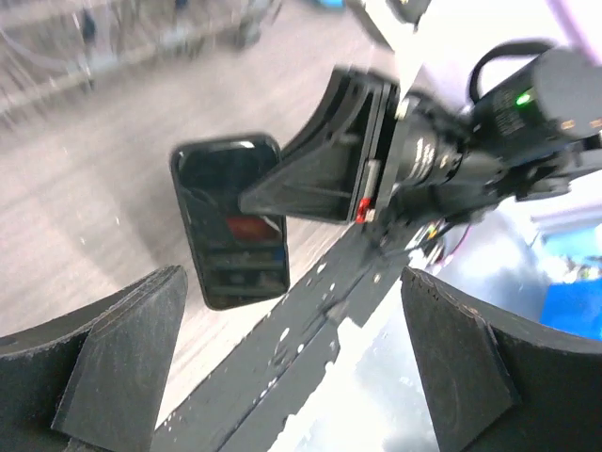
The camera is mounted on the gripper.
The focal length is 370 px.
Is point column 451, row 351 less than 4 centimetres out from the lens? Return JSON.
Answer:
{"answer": false}
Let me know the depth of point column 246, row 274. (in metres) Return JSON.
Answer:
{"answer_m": 0.302}
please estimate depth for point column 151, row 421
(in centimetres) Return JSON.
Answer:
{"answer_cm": 11.2}
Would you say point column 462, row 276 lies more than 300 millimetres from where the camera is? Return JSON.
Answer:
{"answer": true}
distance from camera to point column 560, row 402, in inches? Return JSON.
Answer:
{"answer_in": 2.4}
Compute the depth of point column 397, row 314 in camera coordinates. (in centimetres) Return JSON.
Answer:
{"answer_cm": 51.6}
